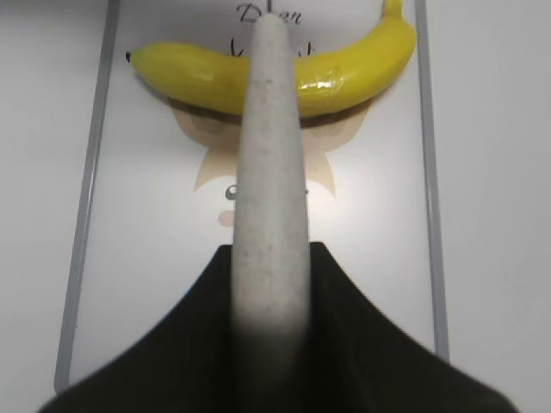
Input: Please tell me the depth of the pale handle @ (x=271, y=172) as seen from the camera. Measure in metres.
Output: 0.099 m
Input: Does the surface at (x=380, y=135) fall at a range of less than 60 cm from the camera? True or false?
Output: true
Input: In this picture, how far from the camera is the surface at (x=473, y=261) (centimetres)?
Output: 26.7 cm
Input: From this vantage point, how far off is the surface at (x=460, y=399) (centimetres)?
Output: 5.6 cm
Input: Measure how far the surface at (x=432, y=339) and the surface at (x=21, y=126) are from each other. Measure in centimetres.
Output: 29.5 cm
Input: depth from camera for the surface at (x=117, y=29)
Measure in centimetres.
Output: 30.2 cm
